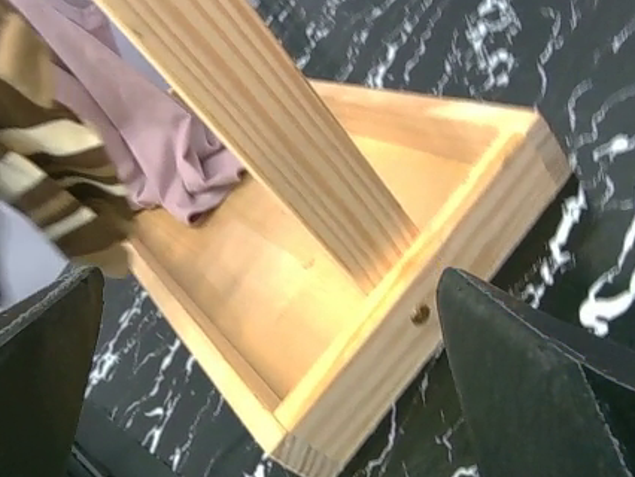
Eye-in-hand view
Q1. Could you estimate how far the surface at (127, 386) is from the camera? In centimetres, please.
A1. 50.8 cm

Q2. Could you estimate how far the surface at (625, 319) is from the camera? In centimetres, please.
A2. 29.1 cm

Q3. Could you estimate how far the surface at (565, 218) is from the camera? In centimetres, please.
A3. 34.4 cm

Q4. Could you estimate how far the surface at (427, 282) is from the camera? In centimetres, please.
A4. 32.1 cm

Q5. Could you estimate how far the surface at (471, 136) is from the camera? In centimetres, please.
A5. 37.4 cm

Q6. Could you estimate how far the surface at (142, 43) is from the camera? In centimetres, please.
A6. 22.5 cm

